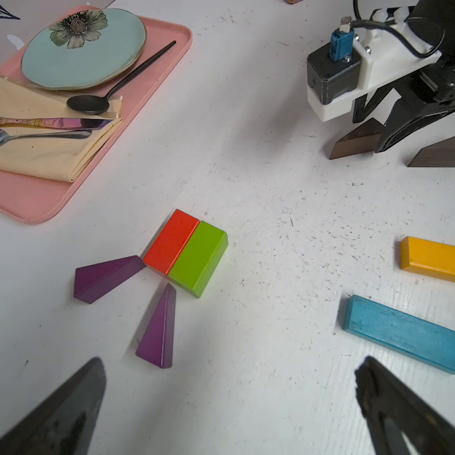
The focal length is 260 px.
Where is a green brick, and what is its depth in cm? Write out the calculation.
Pixel: (197, 261)
Edge pixels: (183, 287), (217, 228)
Span in pixels = √((217 − 183)² + (287 − 228)²) = 68 px
Real span ≈ 6.0 cm
Depth = focal length × real span ÷ span in pixels = 260 × 6.0 ÷ 68 = 22.9 cm
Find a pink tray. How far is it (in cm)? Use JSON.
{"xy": [30, 198], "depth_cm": 31.2}
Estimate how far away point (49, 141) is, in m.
0.344
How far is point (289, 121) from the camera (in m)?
0.345
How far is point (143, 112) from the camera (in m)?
0.370
